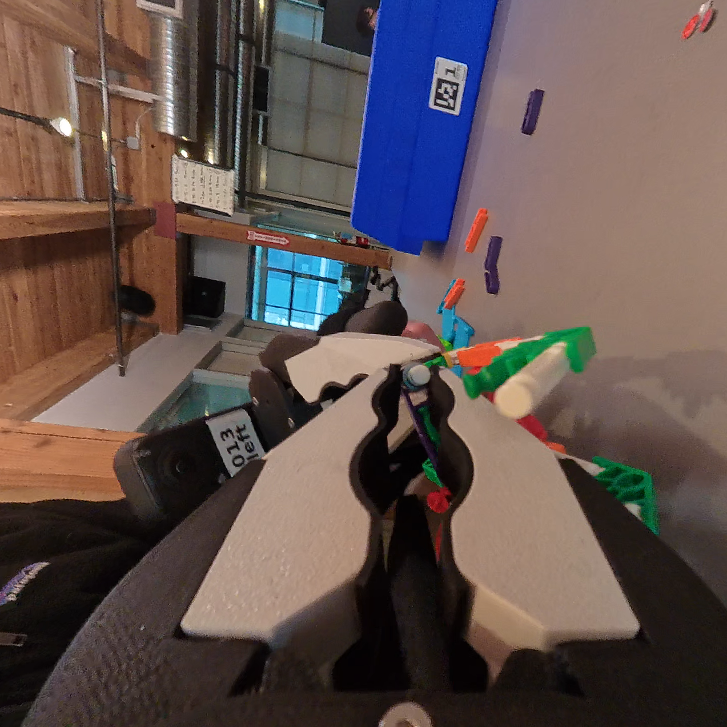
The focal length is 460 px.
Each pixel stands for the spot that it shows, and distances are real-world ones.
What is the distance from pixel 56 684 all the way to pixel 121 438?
35.69 inches

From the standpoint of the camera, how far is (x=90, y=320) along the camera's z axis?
4.745m

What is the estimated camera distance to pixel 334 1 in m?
5.409

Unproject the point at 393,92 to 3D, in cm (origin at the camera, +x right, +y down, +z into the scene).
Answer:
(3.3, -24.5, 45.5)

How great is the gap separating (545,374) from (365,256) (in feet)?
16.310

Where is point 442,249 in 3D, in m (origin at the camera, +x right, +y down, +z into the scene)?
(0.094, -0.123, 0.528)

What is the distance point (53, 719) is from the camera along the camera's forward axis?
54mm

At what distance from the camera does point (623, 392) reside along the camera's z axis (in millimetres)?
160

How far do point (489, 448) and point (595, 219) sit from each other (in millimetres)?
158

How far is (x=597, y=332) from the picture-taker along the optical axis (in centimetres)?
18.5

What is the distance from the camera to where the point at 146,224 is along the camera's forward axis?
5145 mm

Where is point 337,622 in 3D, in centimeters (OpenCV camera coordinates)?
(-0.3, 3.9, 6.5)

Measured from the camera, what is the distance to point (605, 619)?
5.8cm

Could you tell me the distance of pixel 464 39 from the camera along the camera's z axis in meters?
0.450

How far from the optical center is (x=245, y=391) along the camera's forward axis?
16.127 feet

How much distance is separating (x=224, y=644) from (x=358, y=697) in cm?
2.1
